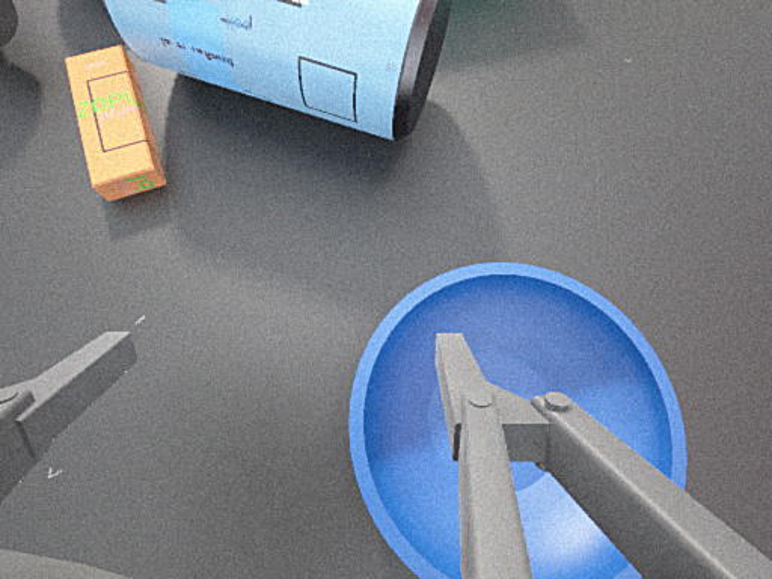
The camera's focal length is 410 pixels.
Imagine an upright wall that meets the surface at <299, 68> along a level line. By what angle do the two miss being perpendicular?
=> Roughly 74°
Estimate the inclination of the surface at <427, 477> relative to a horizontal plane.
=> Roughly 29°
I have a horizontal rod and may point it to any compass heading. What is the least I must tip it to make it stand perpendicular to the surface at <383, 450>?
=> Roughly 43°
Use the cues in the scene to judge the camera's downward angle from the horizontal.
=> Roughly 72°
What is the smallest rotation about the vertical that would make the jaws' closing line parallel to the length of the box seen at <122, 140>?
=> Roughly 68°
